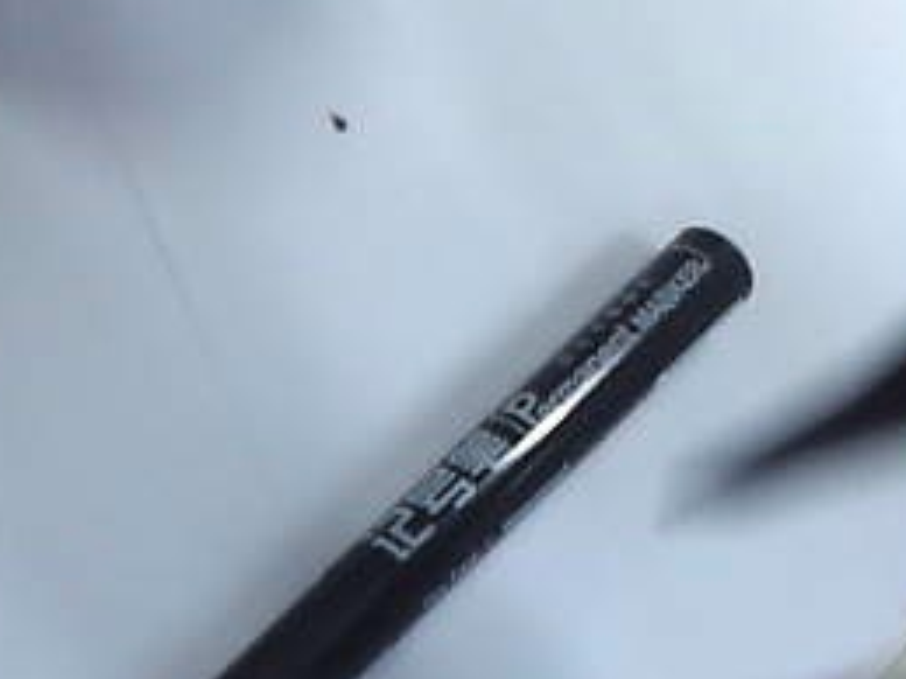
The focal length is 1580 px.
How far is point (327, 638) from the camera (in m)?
0.25
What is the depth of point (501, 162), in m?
0.30
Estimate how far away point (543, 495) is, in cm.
27.3
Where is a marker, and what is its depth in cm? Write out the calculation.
Pixel: (435, 530)
Edge pixels: (421, 481), (488, 548)
Size in pixels = sqrt((488 - 421)^2 + (548 - 481)^2) = 95 px
Actual size ≈ 1.6 cm
Depth = focal length * actual size / size in pixels = 1580 * 1.6 / 95 = 26.6 cm
